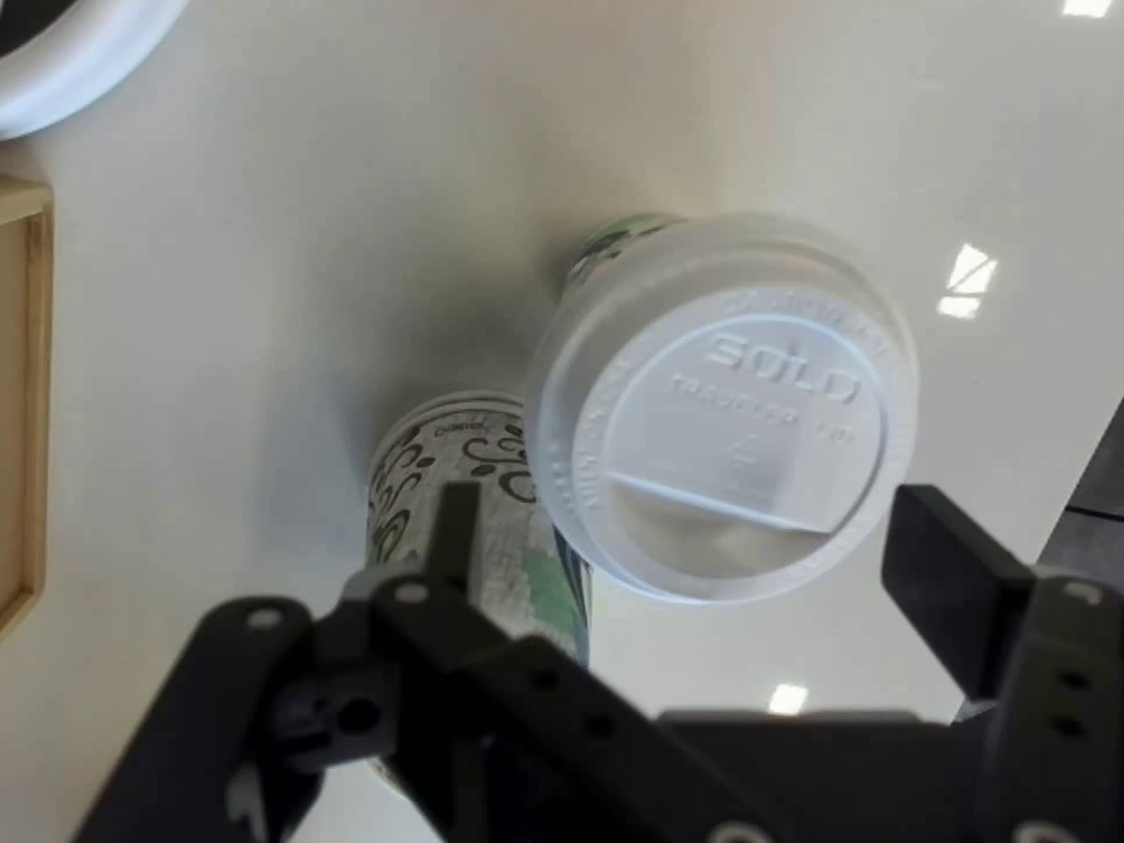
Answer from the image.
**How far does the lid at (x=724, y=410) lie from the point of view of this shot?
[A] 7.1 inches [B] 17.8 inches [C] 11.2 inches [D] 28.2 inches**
[A]

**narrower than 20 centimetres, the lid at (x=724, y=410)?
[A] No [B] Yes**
[B]

